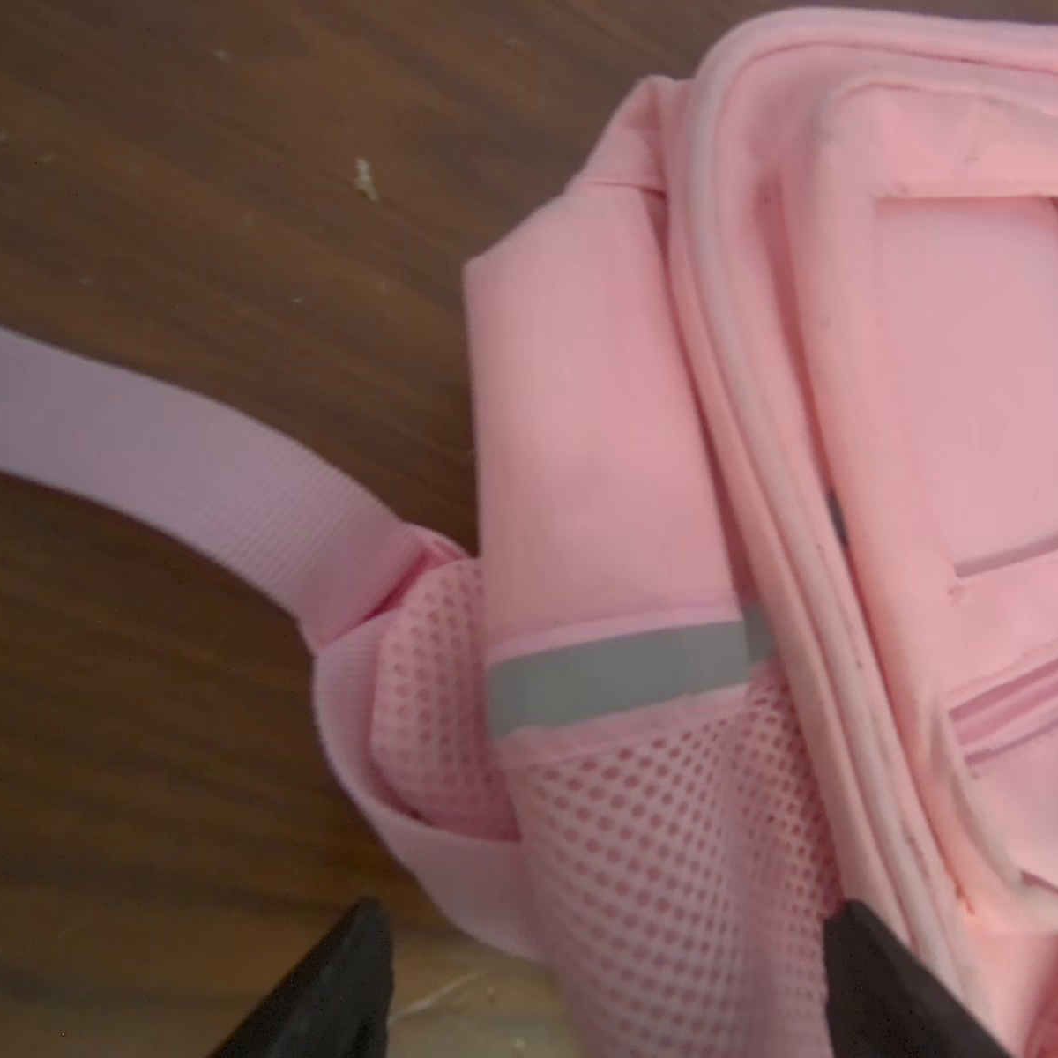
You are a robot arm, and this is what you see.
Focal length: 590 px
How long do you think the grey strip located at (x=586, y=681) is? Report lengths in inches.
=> Judging from the image, the grey strip located at (x=586, y=681) is about 2.0 in long.
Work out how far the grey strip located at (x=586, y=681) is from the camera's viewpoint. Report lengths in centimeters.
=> From where the picture was taken, the grey strip located at (x=586, y=681) is about 9.1 cm away.
